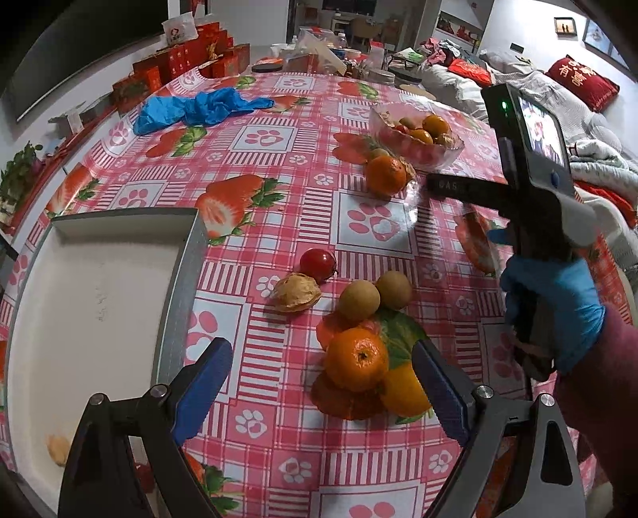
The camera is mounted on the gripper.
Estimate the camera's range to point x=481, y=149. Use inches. 13.4in
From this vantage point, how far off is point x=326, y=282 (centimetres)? 17.8cm
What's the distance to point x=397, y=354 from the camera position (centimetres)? 15.5cm
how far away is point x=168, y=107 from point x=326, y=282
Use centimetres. 39.6cm
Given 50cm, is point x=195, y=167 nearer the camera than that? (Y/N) Y
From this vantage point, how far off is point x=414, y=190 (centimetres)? 24.2cm
